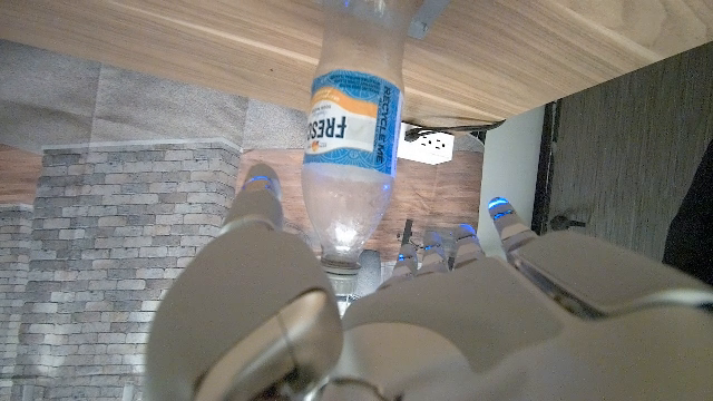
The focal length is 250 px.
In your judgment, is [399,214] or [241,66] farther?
[399,214]

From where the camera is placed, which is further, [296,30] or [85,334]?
[85,334]

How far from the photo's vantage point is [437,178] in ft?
2.026

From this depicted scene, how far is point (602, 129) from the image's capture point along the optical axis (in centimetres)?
121.1

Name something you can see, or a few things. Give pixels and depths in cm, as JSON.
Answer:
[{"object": "bottle", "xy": [351, 133], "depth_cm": 14.7}]

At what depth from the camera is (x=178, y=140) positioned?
450 mm

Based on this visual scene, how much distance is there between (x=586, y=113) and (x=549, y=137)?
191 mm

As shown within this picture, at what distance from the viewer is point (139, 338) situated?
450 mm

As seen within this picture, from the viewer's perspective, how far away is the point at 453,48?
0.826ft

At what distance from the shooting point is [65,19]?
290mm

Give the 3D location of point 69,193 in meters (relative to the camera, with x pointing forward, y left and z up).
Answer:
(0.403, 0.470, 0.029)

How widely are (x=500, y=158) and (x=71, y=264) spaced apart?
1.754 meters

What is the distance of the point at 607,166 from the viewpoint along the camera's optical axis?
116.7 centimetres

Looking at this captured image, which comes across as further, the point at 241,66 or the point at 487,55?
the point at 241,66

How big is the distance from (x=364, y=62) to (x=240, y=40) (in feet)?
0.714

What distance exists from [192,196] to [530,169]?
174.4 centimetres

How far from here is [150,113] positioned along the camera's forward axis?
1.413ft

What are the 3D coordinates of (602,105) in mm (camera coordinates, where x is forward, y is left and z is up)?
(1229, -1217, 492)
